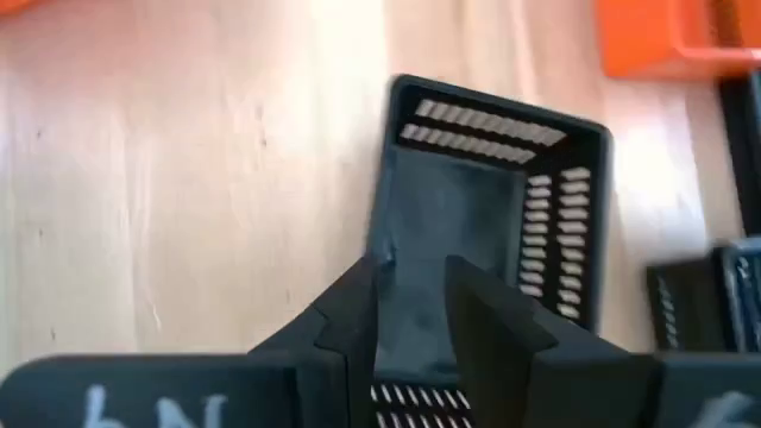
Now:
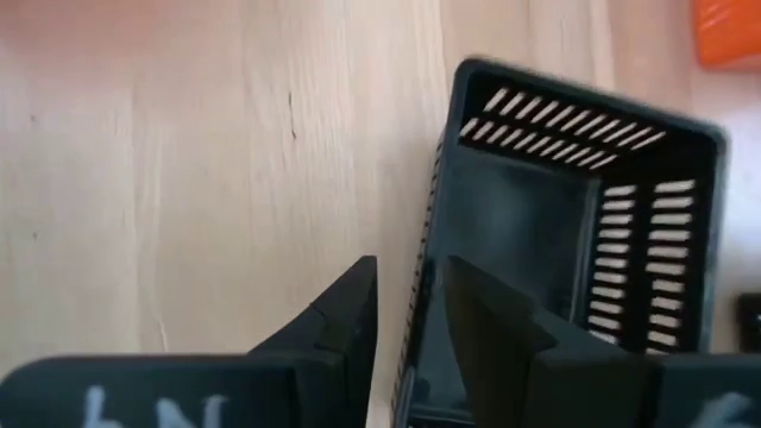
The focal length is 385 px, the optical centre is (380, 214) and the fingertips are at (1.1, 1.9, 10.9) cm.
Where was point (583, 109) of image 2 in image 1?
[497, 114]
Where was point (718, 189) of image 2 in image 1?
[606, 178]
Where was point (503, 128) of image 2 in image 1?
[437, 131]
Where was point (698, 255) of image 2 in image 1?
[592, 229]
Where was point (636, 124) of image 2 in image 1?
[544, 125]
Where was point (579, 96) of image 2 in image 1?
[494, 103]
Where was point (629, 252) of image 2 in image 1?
[546, 229]
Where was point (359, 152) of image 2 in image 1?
[320, 154]
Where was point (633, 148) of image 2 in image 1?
[547, 145]
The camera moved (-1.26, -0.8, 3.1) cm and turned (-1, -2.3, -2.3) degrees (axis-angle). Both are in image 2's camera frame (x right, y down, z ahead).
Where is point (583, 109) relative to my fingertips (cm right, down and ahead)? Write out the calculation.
In image 1: (497, 114)
Lens distortion: small
With the camera's turn undone = (497, 114) rotated by (1, 2.3, 2.3) degrees = (519, 111)
Disparity in x = 519 - 583 = -64 px
Pixels from centre = 519 - 380 = 139 px
Depth = (focal length * move right - pixels from centre * move ahead) / disparity = (385 * (-1.26) - 139 * 3.1) / (-64) = (-485.1 - 430.9) / (-64) = -916 / (-64) = 14.3 cm
Right of the camera = (x - centre x) * depth / focal length = (583 - 380) * 14.3 / 385 = 7.5 cm
Down from the camera = (y - centre y) * depth / focal length = (109 - 214) * 14.3 / 385 = -3.9 cm
From the fingertips = (right, down, depth) - fingertips = (7.5, -3.9, 14.3) - (1.1, 1.9, 10.9) = (6.4, -5.8, 3.4) cm
Between the fingers? no
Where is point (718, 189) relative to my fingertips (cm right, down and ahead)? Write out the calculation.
In image 1: (606, 178)
Lens distortion: small
With the camera's turn undone = (606, 178) rotated by (1, 2.3, 2.3) degrees = (629, 180)
Disparity in x = 629 - 718 = -89 px
Pixels from centre = 629 - 380 = 249 px
Depth = (focal length * move right - pixels from centre * move ahead) / disparity = (385 * (-1.26) - 249 * 3.1) / (-89) = (-485.1 - 771.9) / (-89) = -1257 / (-89) = 14.1 cm
Right of the camera ≈ 12.6 cm
Down from the camera ≈ -0.9 cm
From the fingertips = (right, down, depth) - fingertips = (12.6, -0.9, 14.1) - (1.1, 1.9, 10.9) = (11.5, -2.8, 3.2) cm
Between the fingers? no
